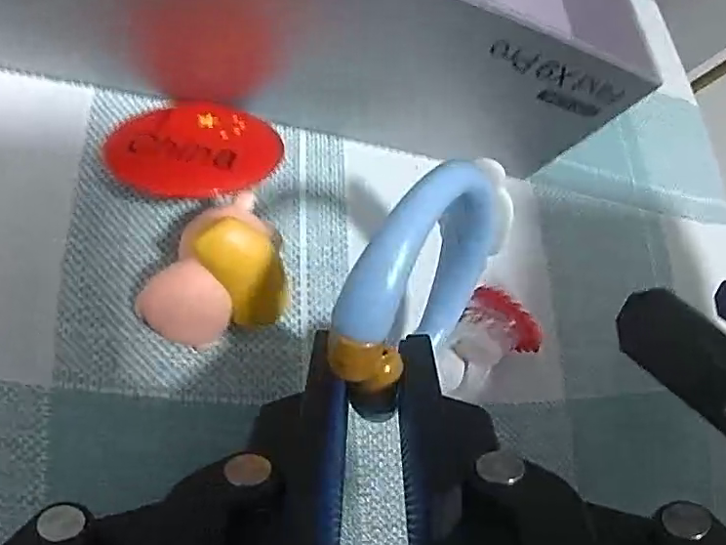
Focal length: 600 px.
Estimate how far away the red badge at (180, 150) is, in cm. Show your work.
Physical size ~ 4.2 cm
Endpoints: (100, 150), (284, 150)
Size in the image = 284 - 100 = 184 px
Depth = focal length * physical size / size in the image = 600 * 4.2 / 184 = 13.7 cm
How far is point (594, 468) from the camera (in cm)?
16.5
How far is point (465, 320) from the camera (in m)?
0.154
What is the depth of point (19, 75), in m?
0.130
